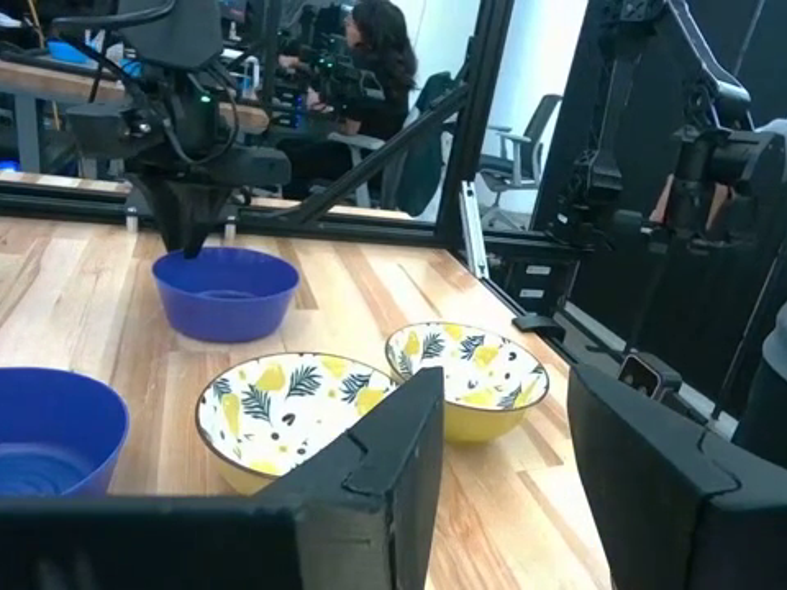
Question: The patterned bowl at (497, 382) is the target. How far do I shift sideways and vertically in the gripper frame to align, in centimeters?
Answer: Right: 1.7 centimeters, then down: 15.5 centimeters.

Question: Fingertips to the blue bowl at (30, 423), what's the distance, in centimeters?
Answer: 30.9 centimeters.

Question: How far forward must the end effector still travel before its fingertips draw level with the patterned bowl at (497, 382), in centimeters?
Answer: 28.7 centimeters.

